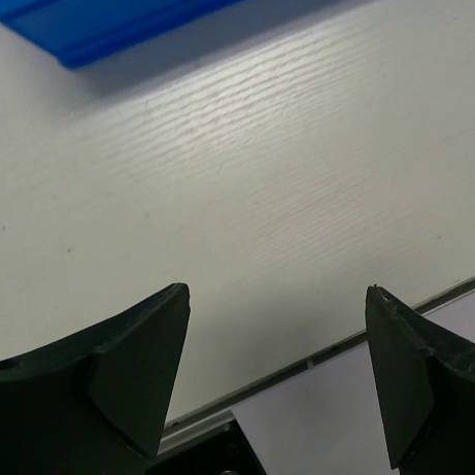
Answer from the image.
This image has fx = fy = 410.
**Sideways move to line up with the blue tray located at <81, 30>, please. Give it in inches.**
Roughly 4.1 inches to the left.

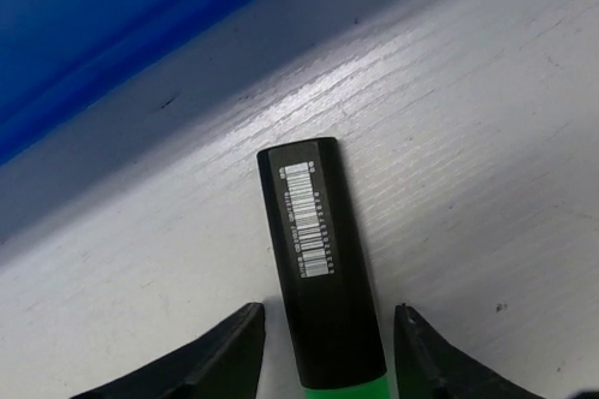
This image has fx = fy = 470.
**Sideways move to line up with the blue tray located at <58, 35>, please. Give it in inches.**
Roughly 2.3 inches to the left.

